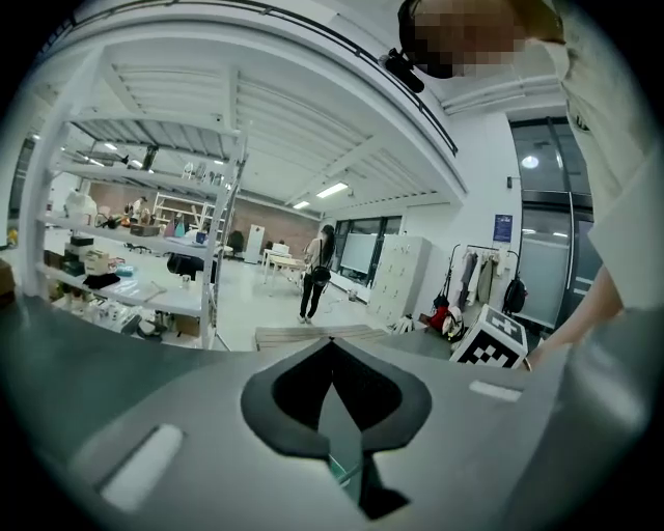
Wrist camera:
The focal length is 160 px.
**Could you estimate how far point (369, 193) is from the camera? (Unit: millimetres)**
3854 millimetres

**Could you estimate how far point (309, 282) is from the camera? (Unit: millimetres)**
2351 millimetres

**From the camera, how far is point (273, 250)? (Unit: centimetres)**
500.3 centimetres

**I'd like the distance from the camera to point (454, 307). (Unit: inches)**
79.6 inches

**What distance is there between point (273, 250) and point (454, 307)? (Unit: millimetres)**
4986 millimetres

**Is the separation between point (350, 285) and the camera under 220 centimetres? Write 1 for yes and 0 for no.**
0

